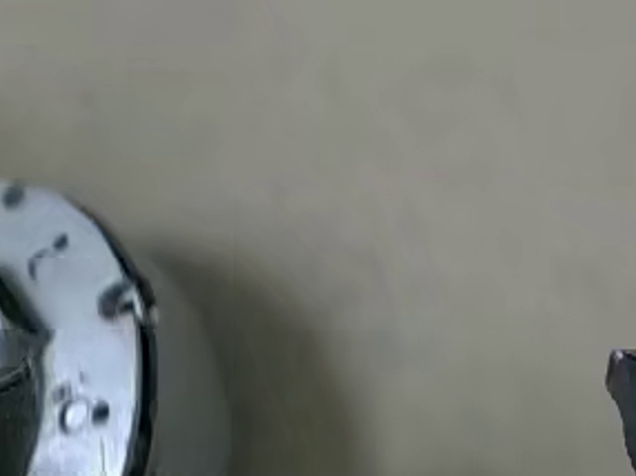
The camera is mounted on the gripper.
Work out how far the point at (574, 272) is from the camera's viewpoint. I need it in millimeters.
138mm.

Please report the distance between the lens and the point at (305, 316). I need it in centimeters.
14.8cm.

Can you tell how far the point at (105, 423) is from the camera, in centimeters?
11.6cm.

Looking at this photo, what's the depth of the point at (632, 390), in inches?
3.8in.

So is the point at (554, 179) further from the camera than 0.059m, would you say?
Yes.

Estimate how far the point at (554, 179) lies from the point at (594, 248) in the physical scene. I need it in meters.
0.014m.

